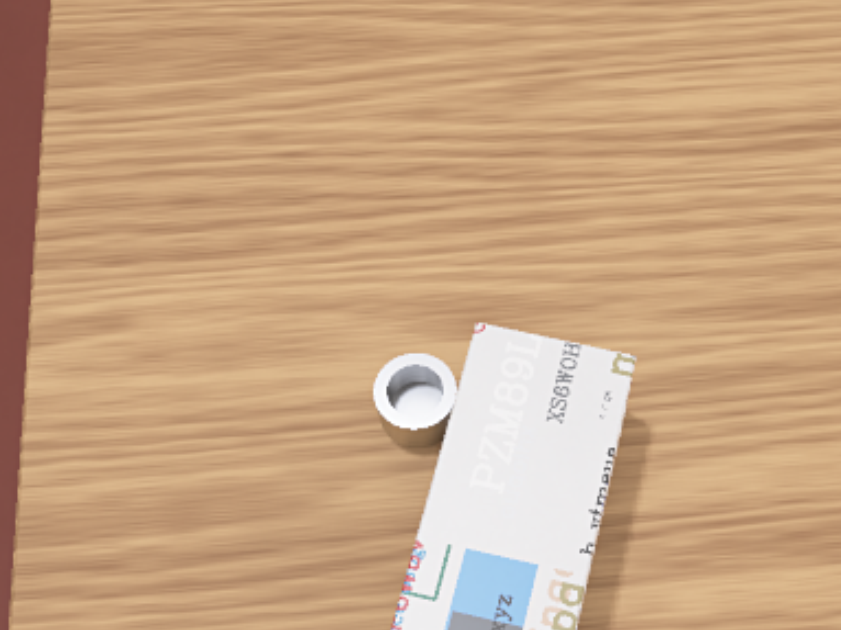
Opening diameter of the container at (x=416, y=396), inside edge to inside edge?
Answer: 0.9 inches
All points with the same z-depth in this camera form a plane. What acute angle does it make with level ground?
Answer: 28 deg
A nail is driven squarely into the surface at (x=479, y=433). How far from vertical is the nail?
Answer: 0 deg
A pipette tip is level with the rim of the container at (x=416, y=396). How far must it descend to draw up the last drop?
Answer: 0.6 inches
